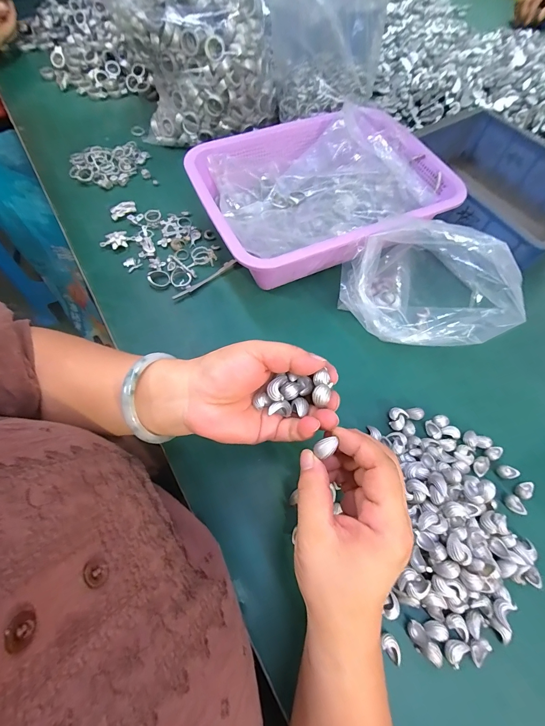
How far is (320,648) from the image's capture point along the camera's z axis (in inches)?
7.08

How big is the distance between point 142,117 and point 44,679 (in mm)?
704

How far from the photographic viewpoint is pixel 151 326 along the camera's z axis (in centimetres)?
38.6

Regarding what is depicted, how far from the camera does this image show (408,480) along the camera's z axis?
28.2 cm

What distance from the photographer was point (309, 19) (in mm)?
444

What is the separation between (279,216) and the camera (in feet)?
1.353

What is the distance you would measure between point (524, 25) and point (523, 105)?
1.373 ft

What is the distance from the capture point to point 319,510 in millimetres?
194

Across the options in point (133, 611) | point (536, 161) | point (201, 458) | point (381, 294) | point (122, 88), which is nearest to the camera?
point (133, 611)

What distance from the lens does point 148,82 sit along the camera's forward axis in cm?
57.5

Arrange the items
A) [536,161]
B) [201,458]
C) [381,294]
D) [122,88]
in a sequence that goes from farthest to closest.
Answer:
[122,88], [536,161], [381,294], [201,458]

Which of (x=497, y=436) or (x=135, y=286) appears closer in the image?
(x=497, y=436)

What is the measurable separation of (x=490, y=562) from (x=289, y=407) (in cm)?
20.3

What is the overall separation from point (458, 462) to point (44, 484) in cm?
33.4

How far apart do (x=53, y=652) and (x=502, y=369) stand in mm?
437

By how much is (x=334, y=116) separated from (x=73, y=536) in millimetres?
550

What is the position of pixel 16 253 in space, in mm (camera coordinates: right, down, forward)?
(-788, -338, 969)

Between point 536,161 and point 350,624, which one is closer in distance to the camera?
point 350,624

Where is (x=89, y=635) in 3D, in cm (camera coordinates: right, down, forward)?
(-8.3, 12.4, 14.3)

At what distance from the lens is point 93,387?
0.235 meters

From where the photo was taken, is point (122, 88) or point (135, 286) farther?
point (122, 88)

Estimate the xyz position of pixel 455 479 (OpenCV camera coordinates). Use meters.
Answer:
(0.166, 0.106, 0.285)

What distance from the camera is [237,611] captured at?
0.204 m
